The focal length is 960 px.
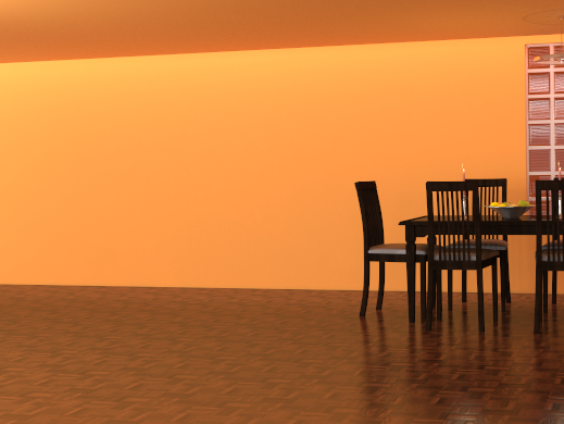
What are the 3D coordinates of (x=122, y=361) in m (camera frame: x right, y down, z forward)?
(-0.73, 0.69, 4.55)

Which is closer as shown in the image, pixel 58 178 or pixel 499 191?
pixel 499 191

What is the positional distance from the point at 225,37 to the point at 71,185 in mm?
2291

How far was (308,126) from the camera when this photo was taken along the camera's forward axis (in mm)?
7052

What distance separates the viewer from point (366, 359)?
14.4 ft

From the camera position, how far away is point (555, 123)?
643cm

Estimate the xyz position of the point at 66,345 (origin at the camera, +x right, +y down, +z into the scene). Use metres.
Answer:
(-1.09, 0.68, 5.04)

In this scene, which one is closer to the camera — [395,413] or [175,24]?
[395,413]

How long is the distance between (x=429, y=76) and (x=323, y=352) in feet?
9.19

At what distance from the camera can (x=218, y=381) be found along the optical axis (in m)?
4.05

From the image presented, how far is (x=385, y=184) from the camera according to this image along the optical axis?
6867mm

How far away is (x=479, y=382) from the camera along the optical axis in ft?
12.6

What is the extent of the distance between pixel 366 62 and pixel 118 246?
2418 millimetres

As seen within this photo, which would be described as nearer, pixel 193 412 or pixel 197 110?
pixel 193 412

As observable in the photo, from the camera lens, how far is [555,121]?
6.44 m

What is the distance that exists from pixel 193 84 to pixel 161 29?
5.23 feet

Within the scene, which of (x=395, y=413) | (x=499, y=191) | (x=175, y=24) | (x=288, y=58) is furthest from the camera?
(x=288, y=58)

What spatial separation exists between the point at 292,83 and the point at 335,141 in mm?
541

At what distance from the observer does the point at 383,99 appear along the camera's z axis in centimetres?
685

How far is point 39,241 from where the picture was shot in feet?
25.9

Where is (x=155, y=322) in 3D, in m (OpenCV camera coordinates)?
(-0.73, 0.64, 5.73)

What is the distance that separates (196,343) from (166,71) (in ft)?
9.96

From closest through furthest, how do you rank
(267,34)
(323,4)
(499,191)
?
(323,4) < (267,34) < (499,191)
